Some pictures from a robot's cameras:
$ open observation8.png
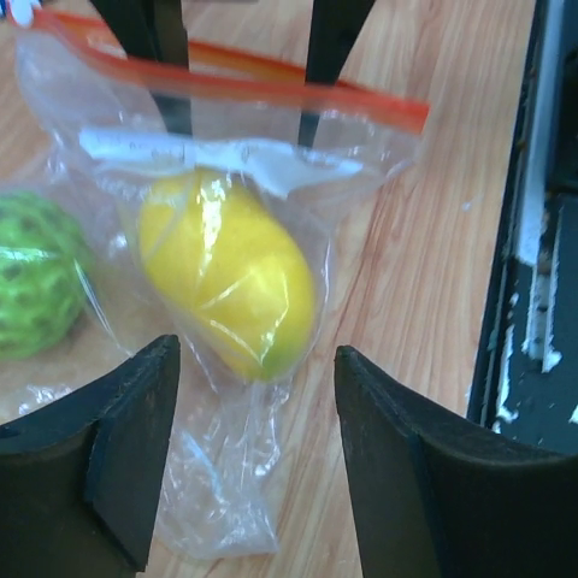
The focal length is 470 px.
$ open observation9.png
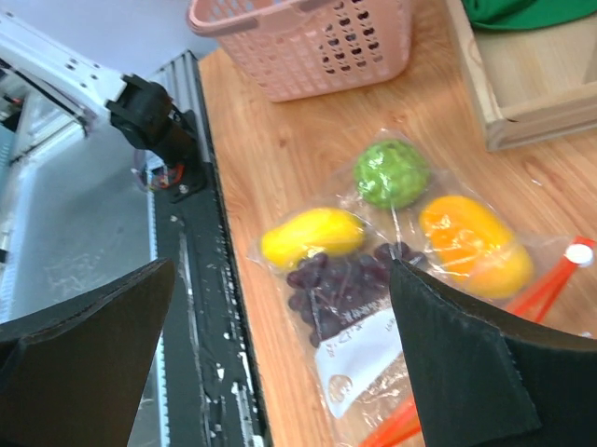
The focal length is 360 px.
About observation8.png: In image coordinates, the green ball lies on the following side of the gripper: left.
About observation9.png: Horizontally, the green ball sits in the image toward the right.
